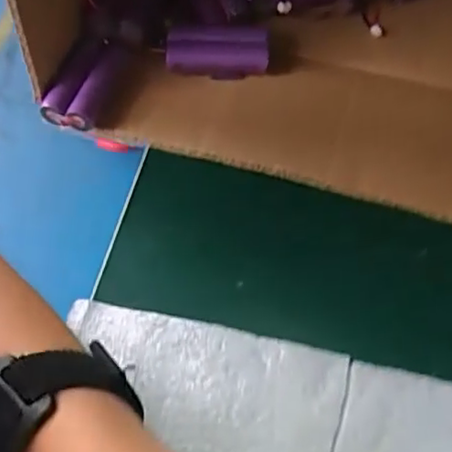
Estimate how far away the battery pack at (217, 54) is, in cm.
40.8
